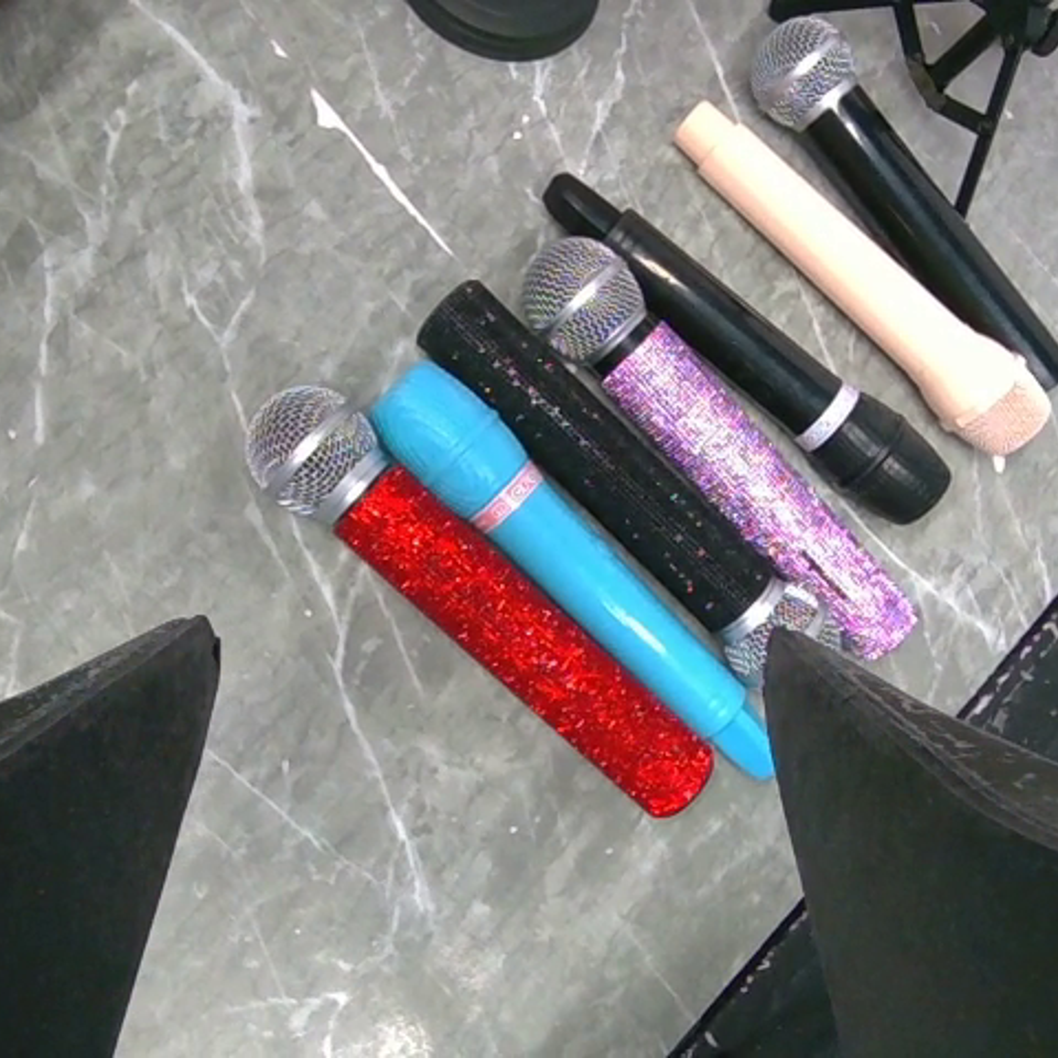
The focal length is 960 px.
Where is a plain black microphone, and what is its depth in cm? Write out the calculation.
Location: (876, 461)
Endpoints: (545, 192), (934, 503)
Size in the image = √((934 − 545)² + (503 − 192)²) = 498 px
Actual size ≈ 23.6 cm
Distance from the camera = focal length × actual size / size in the image = 960 × 23.6 / 498 = 45.5 cm
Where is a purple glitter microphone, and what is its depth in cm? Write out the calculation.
Location: (585, 307)
Endpoints: (538, 255), (910, 627)
Size in the image = √((910 − 538)² + (627 − 255)²) = 526 px
Actual size ≈ 24.0 cm
Distance from the camera = focal length × actual size / size in the image = 960 × 24.0 / 526 = 43.8 cm
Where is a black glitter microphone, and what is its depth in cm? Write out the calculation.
Location: (479, 342)
Endpoints: (596, 520), (660, 456)
Size in the image = √((660 − 596)² + (520 − 456)²) = 91 px
Actual size ≈ 4.0 cm
Distance from the camera = focal length × actual size / size in the image = 960 × 4.0 / 91 = 42.2 cm
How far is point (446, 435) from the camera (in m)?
0.385
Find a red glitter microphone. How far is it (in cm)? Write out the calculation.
Location: (325, 472)
Endpoints: (265, 407), (682, 807)
Size in the image = √((682 − 265)² + (807 − 407)²) = 578 px
Actual size ≈ 23.3 cm
Distance from the camera = focal length × actual size / size in the image = 960 × 23.3 / 578 = 38.7 cm
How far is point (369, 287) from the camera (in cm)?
43.1
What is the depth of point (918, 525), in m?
0.490
